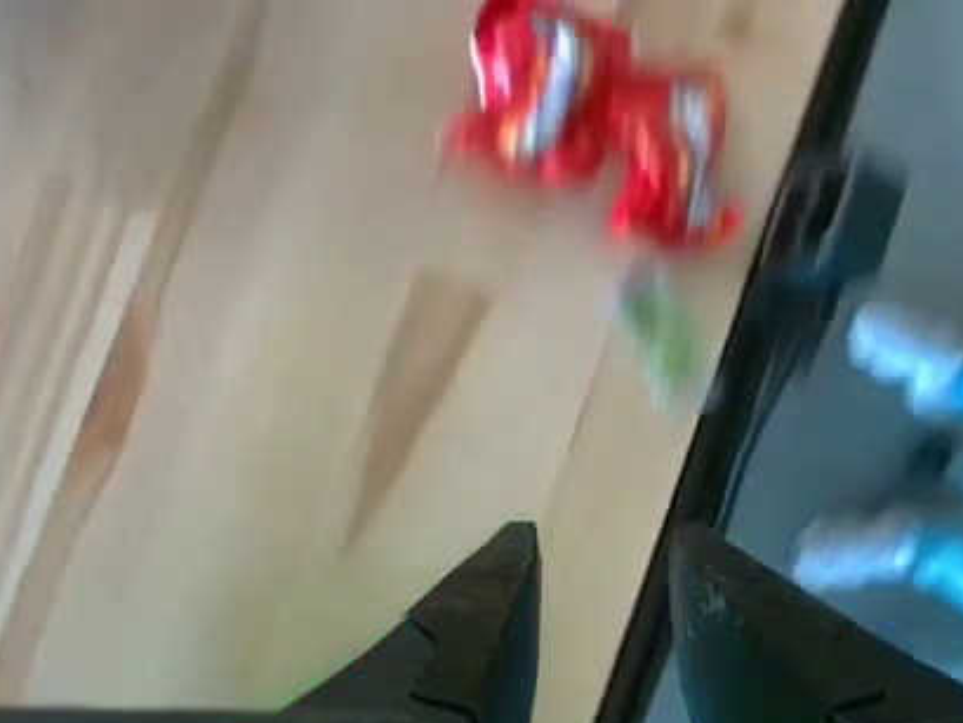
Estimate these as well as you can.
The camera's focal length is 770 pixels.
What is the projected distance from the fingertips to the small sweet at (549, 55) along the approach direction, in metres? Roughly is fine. ~0.23 metres.
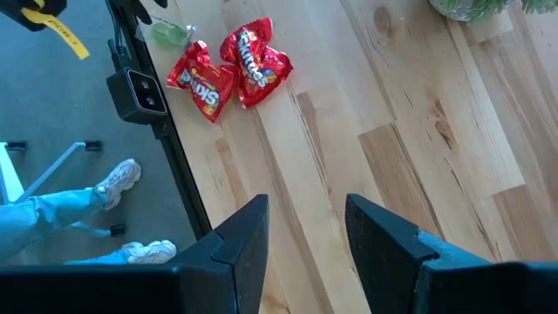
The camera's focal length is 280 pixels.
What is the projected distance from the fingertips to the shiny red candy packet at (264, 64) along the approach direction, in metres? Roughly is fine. ~0.21 metres.
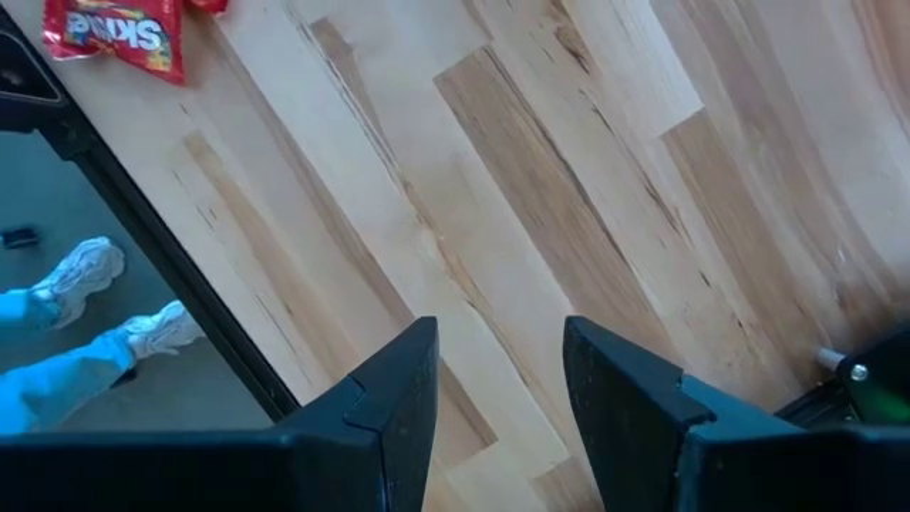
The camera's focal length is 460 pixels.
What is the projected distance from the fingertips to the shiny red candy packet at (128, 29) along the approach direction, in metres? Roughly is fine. ~0.17 metres.
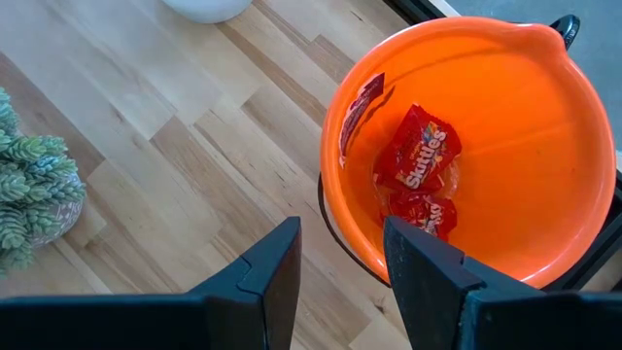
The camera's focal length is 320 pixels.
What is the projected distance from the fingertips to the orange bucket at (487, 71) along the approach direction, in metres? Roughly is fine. ~0.13 metres.
